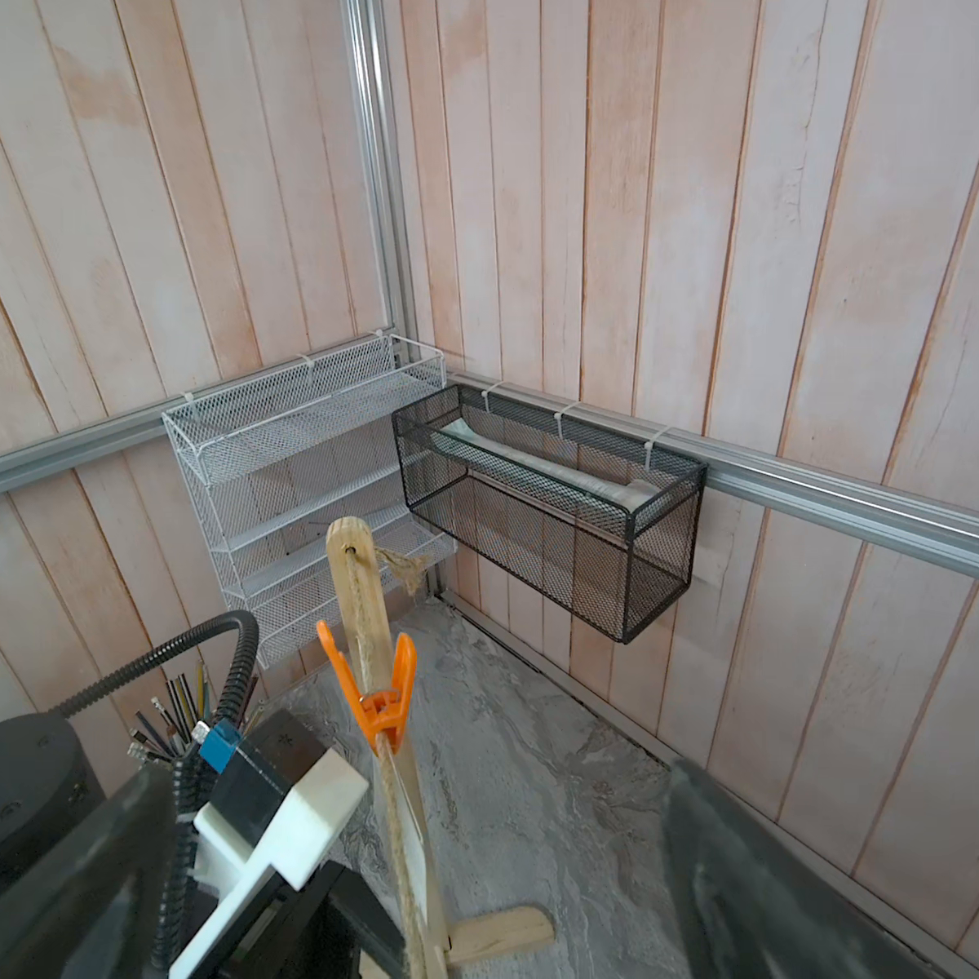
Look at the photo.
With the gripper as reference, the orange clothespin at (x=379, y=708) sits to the left.
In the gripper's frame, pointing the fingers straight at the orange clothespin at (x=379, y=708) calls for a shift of 1.9 centimeters left and 9.0 centimeters down.
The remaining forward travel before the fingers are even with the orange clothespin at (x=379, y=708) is 10.0 centimeters.
